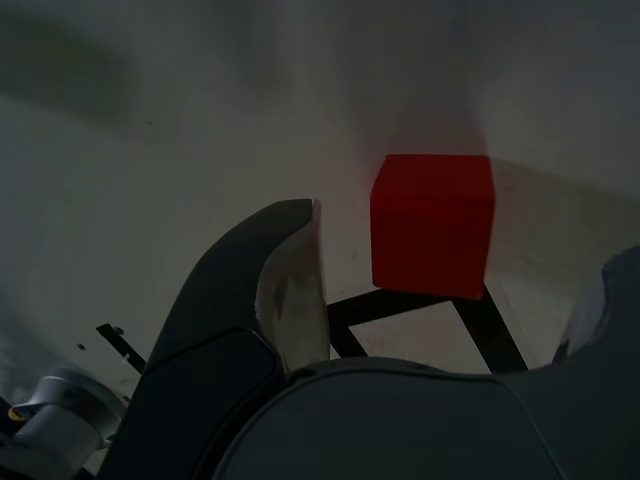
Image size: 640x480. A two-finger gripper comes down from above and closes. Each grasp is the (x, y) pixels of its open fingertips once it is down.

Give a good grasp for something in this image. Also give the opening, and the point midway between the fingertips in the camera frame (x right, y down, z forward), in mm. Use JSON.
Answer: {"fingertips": [[355, 205], [519, 211]], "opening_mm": 60, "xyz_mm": [44, -12, 147]}

